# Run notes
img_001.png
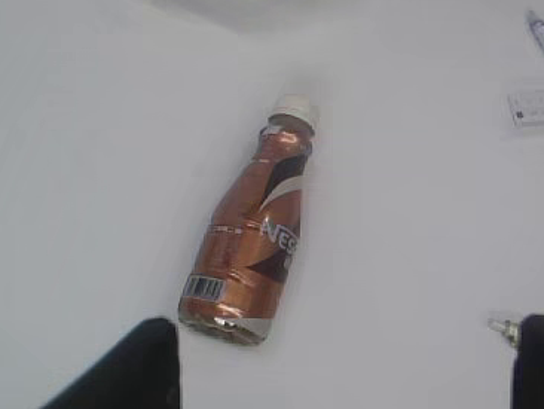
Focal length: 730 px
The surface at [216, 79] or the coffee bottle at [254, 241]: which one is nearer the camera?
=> The closer one is the coffee bottle at [254, 241].
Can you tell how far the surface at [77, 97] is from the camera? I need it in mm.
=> I'd estimate 526 mm.
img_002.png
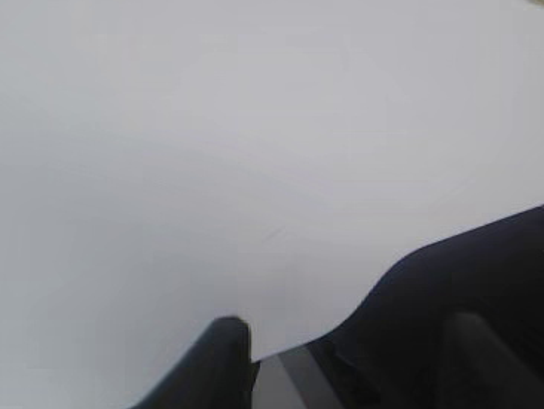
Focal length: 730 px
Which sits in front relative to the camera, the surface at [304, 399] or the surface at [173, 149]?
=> The surface at [173, 149] is closer.
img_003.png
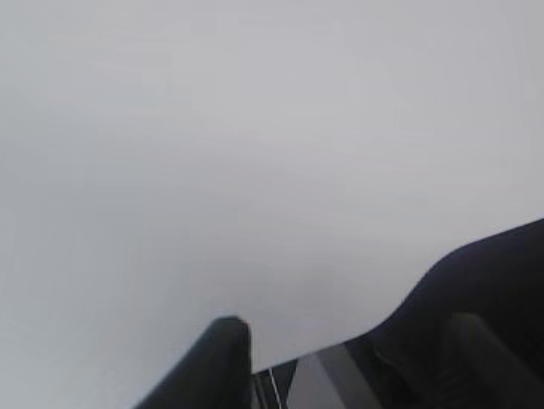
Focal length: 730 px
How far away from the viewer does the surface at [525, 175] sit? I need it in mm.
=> Looks like 332 mm.
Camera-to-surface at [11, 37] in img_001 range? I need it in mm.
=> About 537 mm.
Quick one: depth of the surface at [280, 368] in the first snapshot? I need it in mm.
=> Around 475 mm.
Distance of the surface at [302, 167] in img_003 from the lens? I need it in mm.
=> Its depth is about 322 mm.
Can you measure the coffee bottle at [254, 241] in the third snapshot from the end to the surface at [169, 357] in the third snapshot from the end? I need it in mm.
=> About 329 mm apart.
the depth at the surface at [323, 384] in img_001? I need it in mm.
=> Approximately 473 mm.
